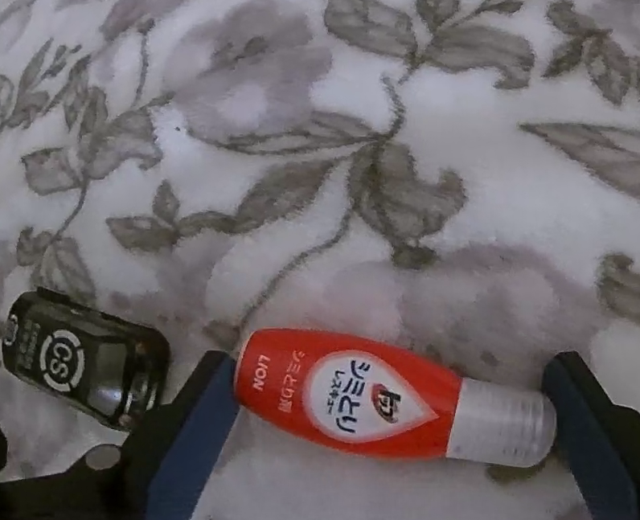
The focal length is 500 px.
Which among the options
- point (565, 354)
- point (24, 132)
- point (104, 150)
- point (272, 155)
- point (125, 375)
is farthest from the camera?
point (24, 132)

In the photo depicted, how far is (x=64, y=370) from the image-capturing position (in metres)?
0.124

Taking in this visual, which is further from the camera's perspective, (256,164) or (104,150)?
(104,150)

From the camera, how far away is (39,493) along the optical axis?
0.232 feet

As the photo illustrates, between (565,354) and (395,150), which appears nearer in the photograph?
(565,354)

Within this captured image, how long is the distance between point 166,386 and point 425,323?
0.077 metres

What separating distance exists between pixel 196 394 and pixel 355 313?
0.159 ft

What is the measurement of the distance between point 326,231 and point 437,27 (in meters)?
0.079

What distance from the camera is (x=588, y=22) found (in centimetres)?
13.3

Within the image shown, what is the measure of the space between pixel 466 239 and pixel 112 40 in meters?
0.182

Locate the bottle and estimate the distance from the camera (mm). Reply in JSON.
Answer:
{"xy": [379, 402], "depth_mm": 104}

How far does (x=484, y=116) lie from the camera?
0.440ft

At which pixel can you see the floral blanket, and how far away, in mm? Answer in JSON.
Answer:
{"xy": [459, 108], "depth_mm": 137}

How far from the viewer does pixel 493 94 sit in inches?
5.33

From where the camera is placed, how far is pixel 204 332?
0.142 meters

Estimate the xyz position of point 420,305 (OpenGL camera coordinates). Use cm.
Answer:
(2.6, -1.2, -12.5)

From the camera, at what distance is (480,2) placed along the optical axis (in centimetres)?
14.7

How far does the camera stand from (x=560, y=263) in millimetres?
117

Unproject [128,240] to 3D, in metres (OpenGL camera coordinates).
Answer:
(-0.066, 0.006, -0.160)
